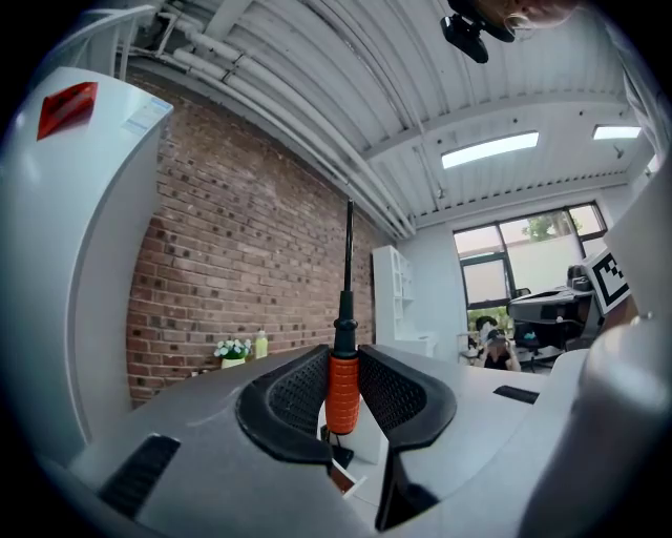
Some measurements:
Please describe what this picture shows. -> The picture shows a black gripper holding an upright screwdriver with an orange and black handle in a room with a brick wall, a white ceiling and large windows.
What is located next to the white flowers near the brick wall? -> A yellowish bottle
dist the point at 244,267 to the screwdriver at 343,389? Reply in plain English. -> About 0.96 meters.
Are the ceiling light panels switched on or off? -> The ceiling light panels are switched on.
